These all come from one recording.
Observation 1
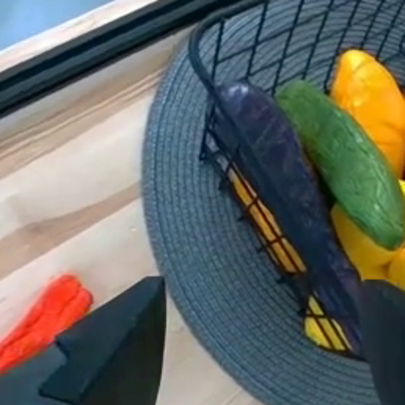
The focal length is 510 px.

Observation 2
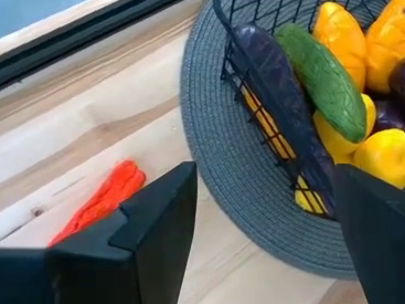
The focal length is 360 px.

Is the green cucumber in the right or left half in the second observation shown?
Right.

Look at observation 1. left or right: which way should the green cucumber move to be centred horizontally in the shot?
Left.

